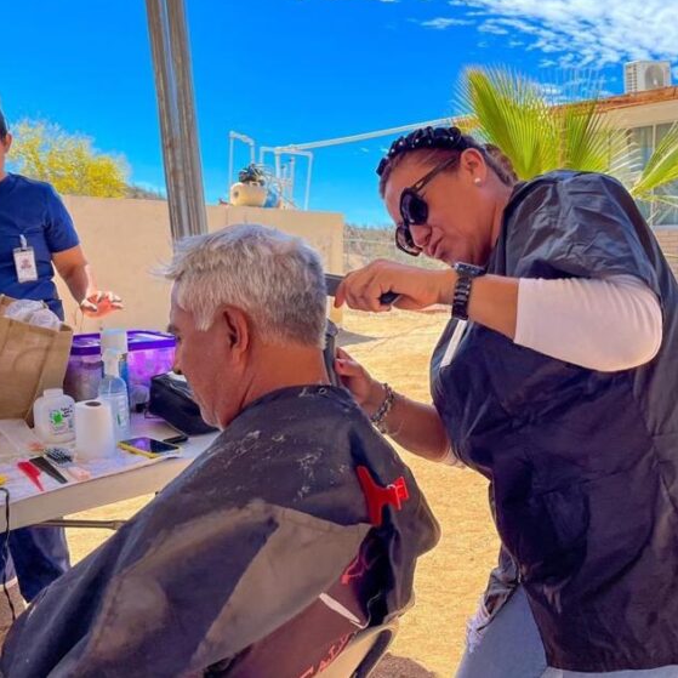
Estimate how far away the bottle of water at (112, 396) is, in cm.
203.3
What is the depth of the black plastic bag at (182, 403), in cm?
216.8
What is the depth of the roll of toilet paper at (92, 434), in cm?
182.1
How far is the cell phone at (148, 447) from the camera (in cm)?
192.3
